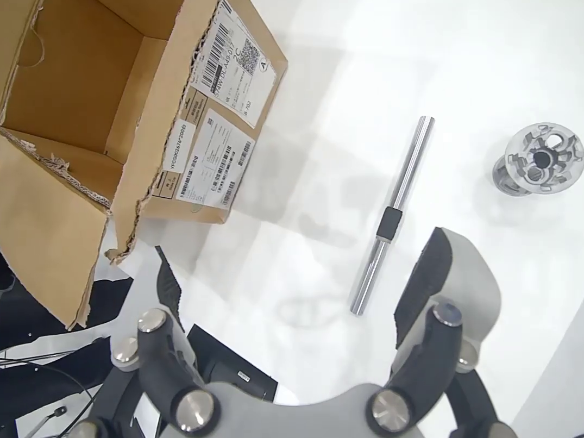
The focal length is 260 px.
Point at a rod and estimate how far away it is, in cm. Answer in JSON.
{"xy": [394, 216], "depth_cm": 27.8}
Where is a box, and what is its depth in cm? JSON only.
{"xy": [74, 96], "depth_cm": 39.3}
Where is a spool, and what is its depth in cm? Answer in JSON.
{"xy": [541, 158], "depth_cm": 20.6}
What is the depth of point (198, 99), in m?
0.257
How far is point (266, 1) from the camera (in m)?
0.372
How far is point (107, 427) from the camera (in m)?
0.063
